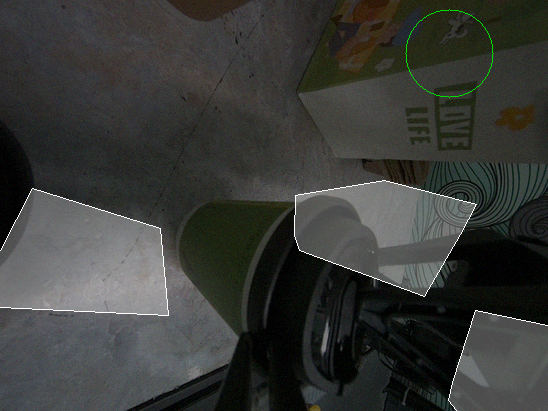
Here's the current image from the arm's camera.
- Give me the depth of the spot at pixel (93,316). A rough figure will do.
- Around 134 mm
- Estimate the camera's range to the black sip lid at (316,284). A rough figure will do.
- Around 84 mm
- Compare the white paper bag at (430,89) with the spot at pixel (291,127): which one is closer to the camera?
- The white paper bag at (430,89)
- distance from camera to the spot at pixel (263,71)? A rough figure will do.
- Around 210 mm
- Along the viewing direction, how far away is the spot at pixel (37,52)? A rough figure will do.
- Around 105 mm
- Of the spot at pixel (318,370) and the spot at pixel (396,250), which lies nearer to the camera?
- The spot at pixel (318,370)
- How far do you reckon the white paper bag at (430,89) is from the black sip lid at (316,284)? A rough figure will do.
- Around 178 mm
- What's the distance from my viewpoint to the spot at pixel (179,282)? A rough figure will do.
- Around 175 mm
